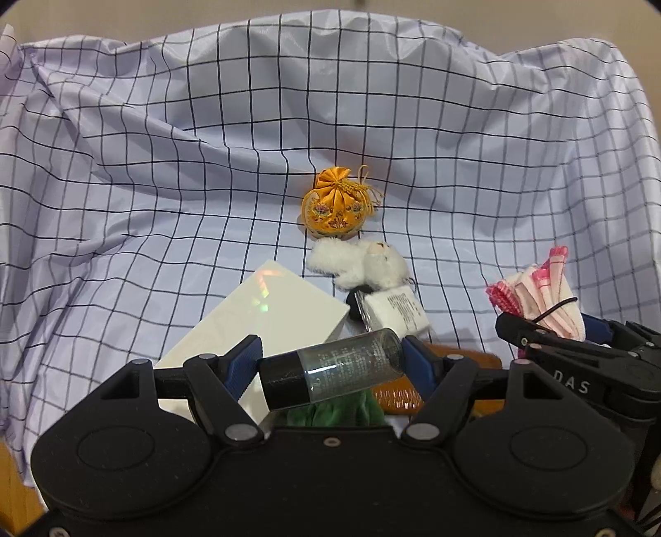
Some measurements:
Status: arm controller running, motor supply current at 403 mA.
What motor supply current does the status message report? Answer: The motor supply current is reported as 403 mA.
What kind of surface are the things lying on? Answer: A white cloth with a dark grid pattern
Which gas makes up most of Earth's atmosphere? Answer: Nitrogen makes up most of Earth's atmosphere, at about 78 percent.
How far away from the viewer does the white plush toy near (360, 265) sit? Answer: Around 33.4 centimeters.
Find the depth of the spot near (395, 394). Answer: The spot near (395, 394) sits about 25.0 centimeters away.
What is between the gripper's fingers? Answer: A clear bottle with a black cap
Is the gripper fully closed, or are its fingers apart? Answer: Its fingers are apart, with an object between them.
